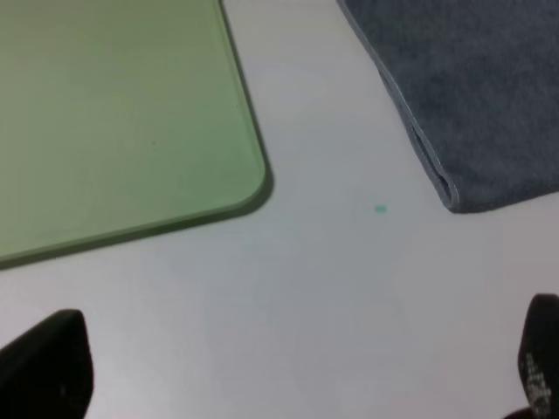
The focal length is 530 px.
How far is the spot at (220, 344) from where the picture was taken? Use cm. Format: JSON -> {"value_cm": 36.4}
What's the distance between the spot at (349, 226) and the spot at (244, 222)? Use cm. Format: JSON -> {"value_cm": 8.2}
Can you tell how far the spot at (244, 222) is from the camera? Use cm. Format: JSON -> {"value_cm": 41.5}
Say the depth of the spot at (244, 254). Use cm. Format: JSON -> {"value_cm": 40.0}
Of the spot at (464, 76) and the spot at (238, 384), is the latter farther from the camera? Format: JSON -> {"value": false}
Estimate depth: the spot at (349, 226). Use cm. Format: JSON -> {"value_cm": 41.1}
